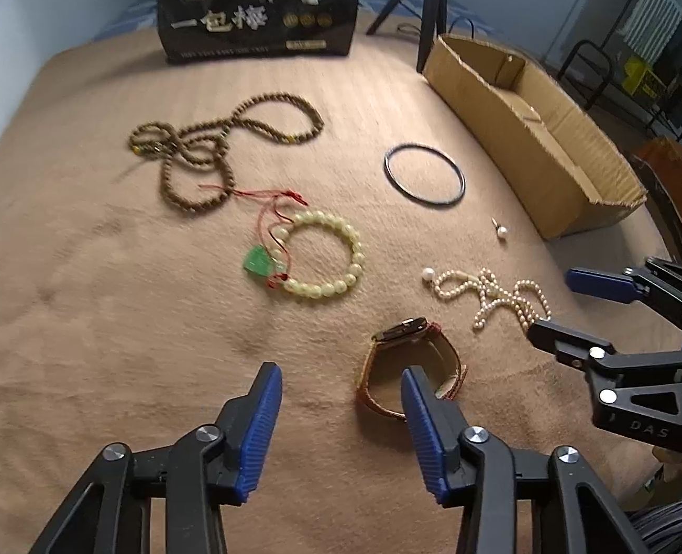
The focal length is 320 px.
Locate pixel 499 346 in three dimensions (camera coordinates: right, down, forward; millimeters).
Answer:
(108, 46, 196)

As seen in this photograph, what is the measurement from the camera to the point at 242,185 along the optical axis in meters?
0.222

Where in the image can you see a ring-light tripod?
(429, 8)

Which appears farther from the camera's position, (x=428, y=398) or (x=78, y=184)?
(x=78, y=184)

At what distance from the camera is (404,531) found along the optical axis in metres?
0.139

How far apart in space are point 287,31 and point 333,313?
337 millimetres

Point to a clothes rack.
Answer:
(661, 59)

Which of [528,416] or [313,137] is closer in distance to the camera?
[528,416]

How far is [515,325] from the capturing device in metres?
0.205

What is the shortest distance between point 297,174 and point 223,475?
0.210 m

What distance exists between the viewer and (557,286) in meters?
0.227

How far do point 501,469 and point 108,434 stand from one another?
0.197 m

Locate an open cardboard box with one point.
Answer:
(531, 128)

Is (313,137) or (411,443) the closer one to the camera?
(411,443)

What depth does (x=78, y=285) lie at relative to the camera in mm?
170

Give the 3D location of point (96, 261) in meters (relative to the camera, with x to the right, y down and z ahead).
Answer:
(-0.171, -0.013, 0.179)

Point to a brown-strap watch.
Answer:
[410,366]

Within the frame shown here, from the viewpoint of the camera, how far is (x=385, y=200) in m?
0.233

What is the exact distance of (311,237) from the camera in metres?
0.211

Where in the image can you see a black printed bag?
(256, 7)

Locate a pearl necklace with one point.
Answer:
(488, 295)

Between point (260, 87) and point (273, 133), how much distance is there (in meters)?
0.087

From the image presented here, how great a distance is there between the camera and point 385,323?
7.59 inches
